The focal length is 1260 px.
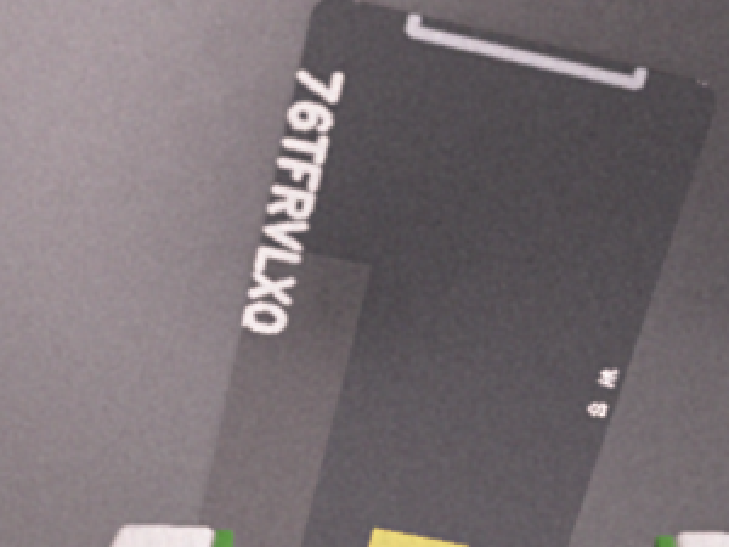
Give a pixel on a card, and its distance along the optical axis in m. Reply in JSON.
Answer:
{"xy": [445, 302], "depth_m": 0.173}

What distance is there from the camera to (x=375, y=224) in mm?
168

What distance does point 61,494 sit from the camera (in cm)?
18.8

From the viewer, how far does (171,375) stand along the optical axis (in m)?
0.180

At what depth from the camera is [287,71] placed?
161 millimetres

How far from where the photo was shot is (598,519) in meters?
0.189

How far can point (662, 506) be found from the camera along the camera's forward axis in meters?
0.188

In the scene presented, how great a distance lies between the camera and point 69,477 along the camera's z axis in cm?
18.7

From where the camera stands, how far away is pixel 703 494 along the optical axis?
187 millimetres
